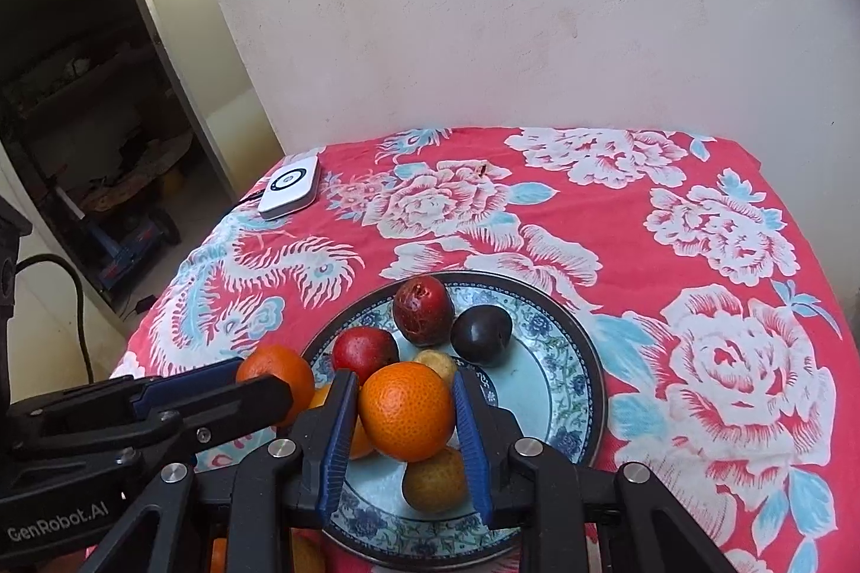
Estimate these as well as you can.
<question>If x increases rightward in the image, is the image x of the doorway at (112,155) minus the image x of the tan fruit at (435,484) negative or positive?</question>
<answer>Negative.</answer>
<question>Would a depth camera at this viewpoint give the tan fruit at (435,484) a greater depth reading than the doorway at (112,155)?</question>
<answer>No.</answer>
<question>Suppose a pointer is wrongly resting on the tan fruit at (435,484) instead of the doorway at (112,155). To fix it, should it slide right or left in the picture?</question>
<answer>Left.</answer>
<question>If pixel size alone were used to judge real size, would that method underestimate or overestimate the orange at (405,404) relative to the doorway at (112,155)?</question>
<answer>Overestimate.</answer>
